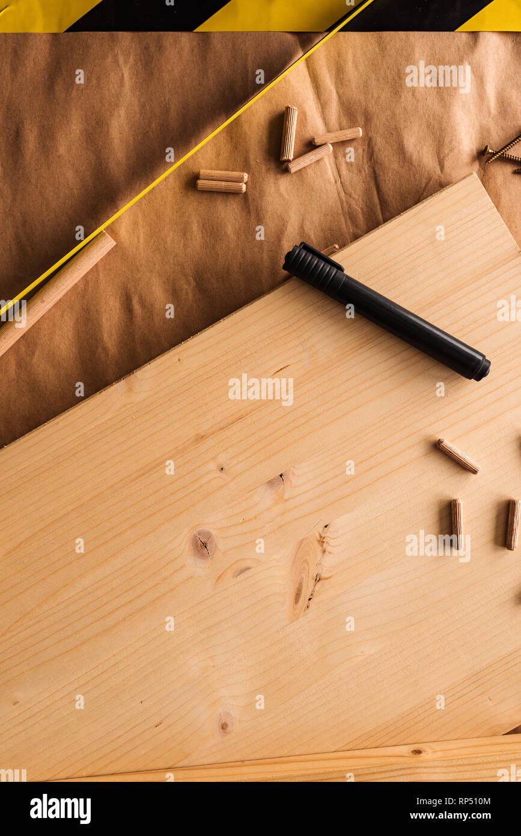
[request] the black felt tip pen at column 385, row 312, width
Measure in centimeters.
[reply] 1.5 centimeters
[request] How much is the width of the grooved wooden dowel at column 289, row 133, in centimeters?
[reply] 0.8 centimeters
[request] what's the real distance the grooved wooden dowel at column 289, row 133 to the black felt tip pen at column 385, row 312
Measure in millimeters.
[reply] 141 millimeters
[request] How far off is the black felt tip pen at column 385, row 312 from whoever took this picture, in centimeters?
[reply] 38.9 centimeters
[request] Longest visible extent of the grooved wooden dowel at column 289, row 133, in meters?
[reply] 0.036 meters
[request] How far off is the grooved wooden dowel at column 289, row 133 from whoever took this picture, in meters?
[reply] 0.436 meters
